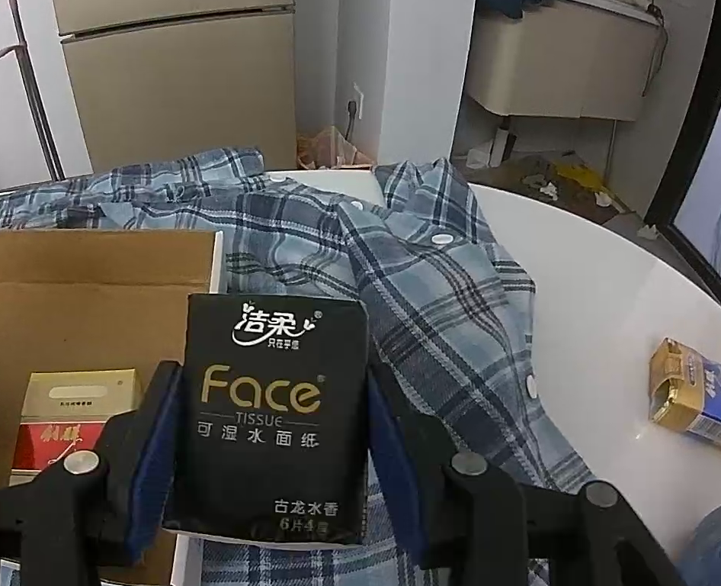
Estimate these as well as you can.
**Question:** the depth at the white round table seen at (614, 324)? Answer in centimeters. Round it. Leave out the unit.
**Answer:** 29

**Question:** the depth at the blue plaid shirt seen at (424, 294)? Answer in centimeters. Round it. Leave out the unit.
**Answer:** 23

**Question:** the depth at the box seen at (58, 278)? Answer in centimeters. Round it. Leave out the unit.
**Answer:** 25

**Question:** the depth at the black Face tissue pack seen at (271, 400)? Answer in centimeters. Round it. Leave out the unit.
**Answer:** 11

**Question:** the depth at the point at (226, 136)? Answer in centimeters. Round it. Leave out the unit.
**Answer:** 104

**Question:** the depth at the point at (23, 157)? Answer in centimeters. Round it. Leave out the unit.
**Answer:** 134

